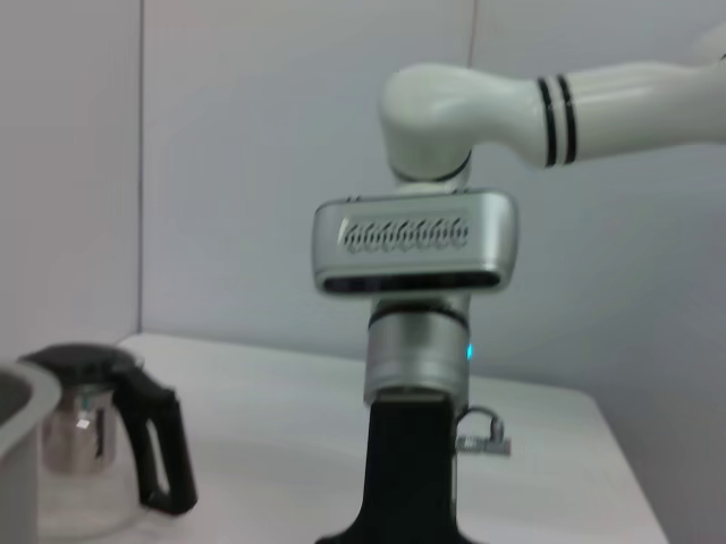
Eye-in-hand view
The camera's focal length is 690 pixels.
**Question:** Edge to edge, how wide is the black handle near (142, 401), in cm?
**Answer:** Probably around 3.9 cm.

**Question:** what depth is the black handle near (142, 401) at
(Unit: cm)
**Answer:** The camera is 46.1 cm from the black handle near (142, 401).

**Question:** Length of the black handle near (142, 401) (longest side), in cm?
**Answer:** close to 10.5 cm

